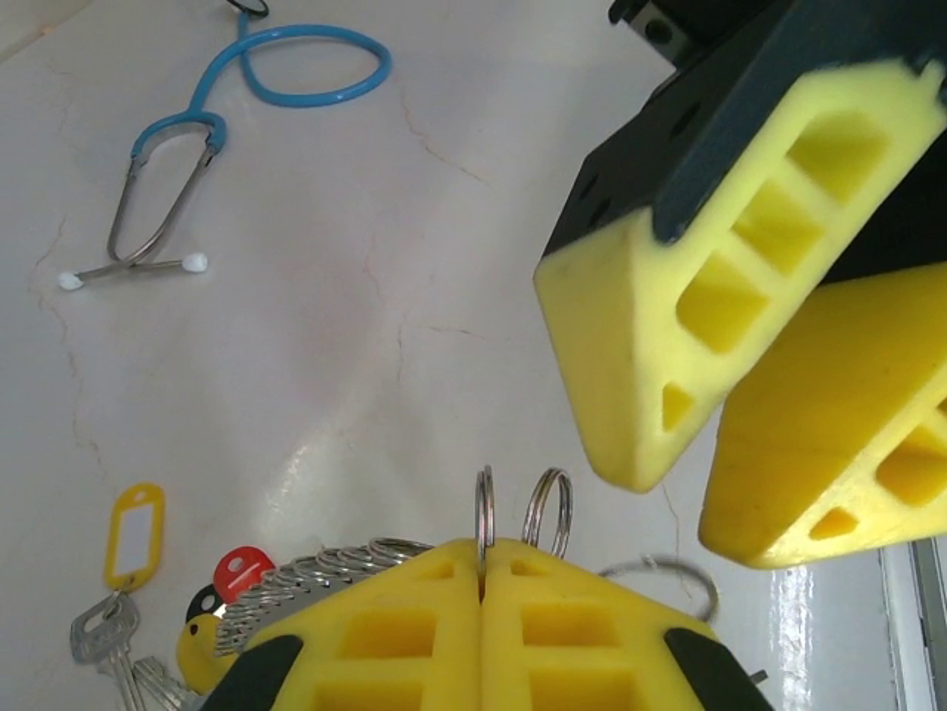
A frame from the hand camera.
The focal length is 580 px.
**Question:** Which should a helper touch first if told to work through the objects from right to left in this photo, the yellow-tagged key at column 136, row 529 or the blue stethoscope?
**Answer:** the blue stethoscope

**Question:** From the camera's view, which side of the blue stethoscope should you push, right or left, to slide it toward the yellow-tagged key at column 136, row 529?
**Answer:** right

